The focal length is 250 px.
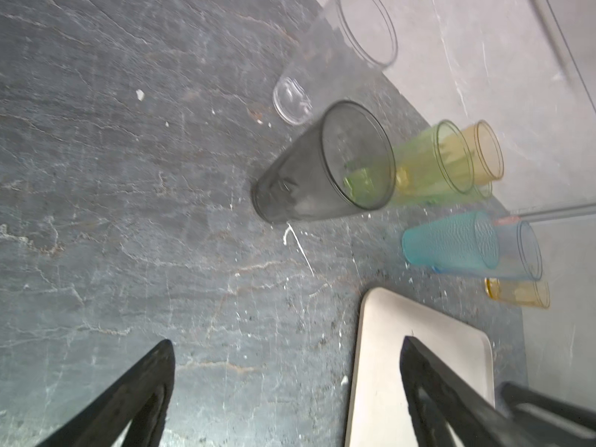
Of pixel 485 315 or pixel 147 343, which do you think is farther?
pixel 485 315

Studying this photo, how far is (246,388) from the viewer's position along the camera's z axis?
254 mm

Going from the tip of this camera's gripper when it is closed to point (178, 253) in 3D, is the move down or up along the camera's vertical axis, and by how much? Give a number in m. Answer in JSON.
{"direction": "up", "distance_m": 0.021}

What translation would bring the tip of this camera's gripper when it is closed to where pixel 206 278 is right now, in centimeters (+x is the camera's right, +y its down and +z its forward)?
(-8.6, 0.4, 15.1)

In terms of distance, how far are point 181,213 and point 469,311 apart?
57.9 cm

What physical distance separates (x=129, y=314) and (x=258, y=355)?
129 millimetres

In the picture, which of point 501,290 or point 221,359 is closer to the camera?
point 221,359

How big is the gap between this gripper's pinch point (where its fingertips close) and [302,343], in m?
0.22

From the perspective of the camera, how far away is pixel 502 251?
382 mm

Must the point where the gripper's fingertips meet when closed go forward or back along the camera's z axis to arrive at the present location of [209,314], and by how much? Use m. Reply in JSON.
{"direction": "forward", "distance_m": 0.147}

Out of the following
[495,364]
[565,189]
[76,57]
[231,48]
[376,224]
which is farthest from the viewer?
[565,189]

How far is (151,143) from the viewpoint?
0.771 feet

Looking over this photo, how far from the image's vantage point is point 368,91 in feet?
1.51

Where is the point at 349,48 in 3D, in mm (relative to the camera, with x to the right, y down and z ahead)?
(48, -152, 228)

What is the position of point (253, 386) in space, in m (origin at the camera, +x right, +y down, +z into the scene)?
(-0.045, 0.153, 0.258)

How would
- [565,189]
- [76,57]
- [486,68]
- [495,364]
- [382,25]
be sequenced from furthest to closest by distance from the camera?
1. [565,189]
2. [495,364]
3. [486,68]
4. [382,25]
5. [76,57]

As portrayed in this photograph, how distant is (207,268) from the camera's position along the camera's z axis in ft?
0.82

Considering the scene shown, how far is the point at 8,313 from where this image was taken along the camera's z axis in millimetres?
168

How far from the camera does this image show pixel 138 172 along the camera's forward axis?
225 mm

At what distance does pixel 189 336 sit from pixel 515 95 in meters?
0.69

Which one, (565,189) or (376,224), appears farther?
(565,189)

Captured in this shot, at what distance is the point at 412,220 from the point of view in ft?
1.56

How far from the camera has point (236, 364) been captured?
25.2cm

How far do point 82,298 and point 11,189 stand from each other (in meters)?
0.09

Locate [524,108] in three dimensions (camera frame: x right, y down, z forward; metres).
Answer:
(0.467, -0.223, 0.525)

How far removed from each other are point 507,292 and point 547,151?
1.077ft

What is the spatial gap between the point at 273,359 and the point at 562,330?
32.56 inches
